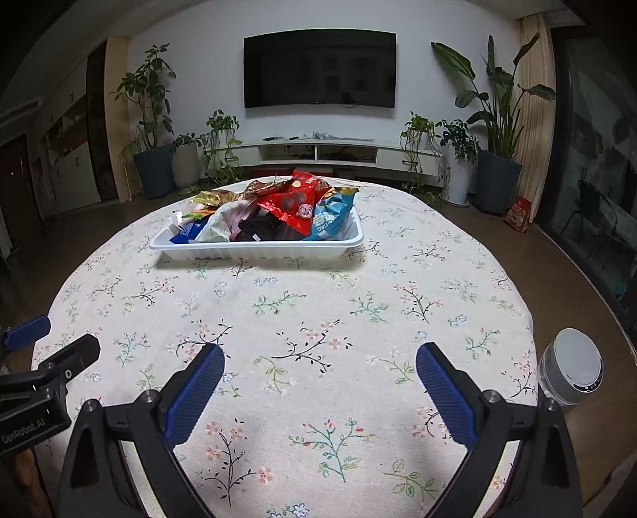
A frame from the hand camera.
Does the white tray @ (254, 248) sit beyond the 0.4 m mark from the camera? no
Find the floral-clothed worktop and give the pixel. (302, 318)
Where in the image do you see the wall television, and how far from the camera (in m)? (318, 67), 1.46 m
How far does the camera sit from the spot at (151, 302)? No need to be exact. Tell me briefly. Close to 0.20 m.
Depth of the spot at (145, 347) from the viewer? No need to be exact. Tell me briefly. About 0.16 m from the camera.
